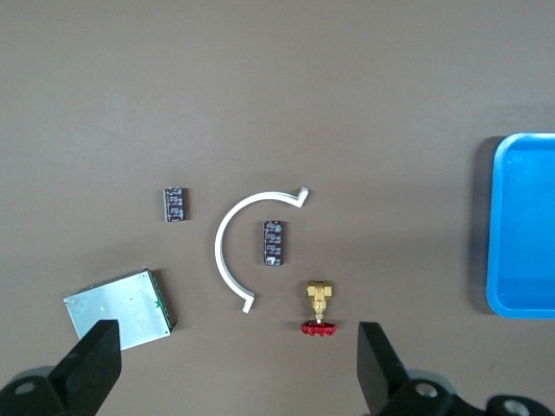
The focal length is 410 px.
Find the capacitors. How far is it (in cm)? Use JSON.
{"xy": [174, 205], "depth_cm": 57.4}
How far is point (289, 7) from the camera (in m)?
0.575
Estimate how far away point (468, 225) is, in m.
0.594
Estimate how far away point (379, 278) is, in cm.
60.2
